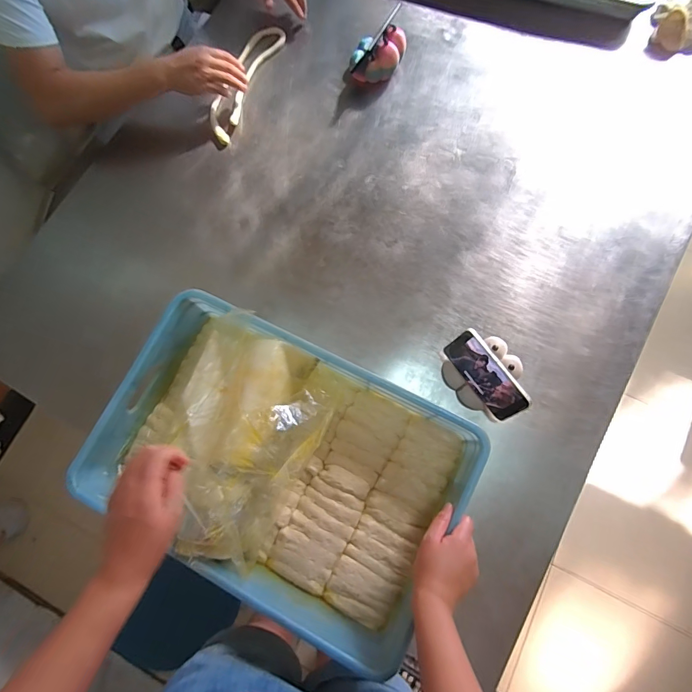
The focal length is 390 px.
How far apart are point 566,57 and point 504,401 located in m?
0.810

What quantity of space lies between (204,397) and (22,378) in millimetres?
475

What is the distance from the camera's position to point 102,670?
1.190 metres

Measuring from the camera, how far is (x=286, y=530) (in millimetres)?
588

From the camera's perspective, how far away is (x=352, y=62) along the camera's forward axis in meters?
0.826

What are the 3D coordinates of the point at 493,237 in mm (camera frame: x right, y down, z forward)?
(285, -209, 749)

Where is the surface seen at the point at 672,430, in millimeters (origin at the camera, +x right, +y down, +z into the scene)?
(1048, 271, 1245)

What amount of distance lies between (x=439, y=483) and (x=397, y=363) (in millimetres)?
214

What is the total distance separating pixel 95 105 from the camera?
73.4cm

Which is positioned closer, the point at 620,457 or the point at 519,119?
the point at 519,119

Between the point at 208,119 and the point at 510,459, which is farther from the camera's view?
the point at 208,119

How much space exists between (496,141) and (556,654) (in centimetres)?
144.5

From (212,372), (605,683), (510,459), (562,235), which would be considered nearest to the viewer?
(212,372)

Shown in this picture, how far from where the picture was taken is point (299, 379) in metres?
0.593

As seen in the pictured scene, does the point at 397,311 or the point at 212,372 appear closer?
the point at 212,372

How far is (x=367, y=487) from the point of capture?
1.941ft

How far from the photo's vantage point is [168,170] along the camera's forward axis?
78.2 centimetres

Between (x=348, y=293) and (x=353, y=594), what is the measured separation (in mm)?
491

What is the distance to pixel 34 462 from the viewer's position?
1.270 m

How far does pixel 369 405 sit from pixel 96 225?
66.7 cm

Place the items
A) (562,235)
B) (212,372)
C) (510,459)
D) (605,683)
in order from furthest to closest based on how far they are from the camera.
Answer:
(605,683), (562,235), (510,459), (212,372)

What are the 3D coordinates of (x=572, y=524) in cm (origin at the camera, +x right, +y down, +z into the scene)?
(70.8, 56.0, 121.5)

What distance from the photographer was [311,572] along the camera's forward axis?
22.81 inches
